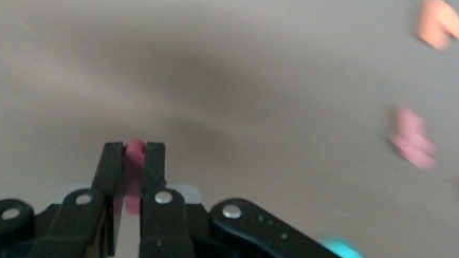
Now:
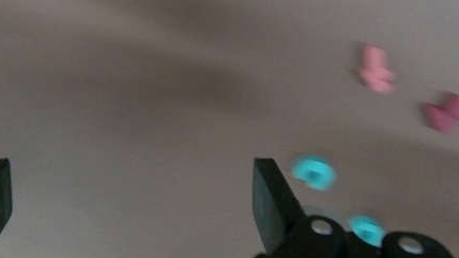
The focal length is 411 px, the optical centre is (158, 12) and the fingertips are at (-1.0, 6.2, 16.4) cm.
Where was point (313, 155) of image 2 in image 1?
[339, 237]
